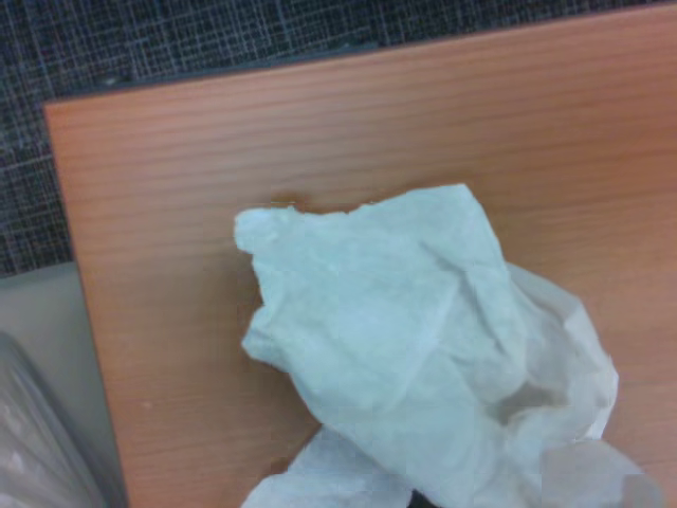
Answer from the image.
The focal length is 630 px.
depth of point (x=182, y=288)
Roughly 134 millimeters.
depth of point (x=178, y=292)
Roughly 134 millimeters.
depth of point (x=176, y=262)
Roughly 133 millimeters.
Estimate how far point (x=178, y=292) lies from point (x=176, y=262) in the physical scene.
Roughly 6 millimeters.
